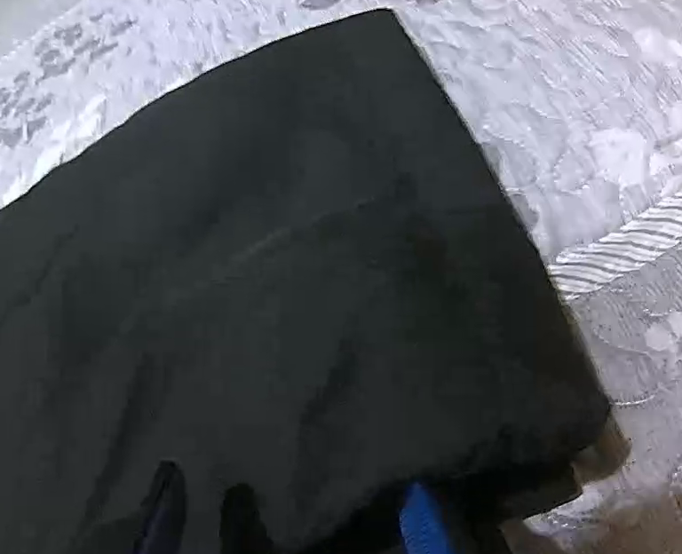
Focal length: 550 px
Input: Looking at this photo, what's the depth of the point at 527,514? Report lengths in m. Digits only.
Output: 0.135
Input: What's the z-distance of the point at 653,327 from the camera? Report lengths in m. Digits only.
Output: 0.155
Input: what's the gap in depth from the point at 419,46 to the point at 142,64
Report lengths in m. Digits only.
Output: 0.078
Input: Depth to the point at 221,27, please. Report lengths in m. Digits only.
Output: 0.305
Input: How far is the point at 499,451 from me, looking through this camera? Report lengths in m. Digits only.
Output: 0.124
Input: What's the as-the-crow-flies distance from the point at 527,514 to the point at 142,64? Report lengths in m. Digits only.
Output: 0.324
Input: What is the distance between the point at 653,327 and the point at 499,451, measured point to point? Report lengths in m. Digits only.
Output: 0.075
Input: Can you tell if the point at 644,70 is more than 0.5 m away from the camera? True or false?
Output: false
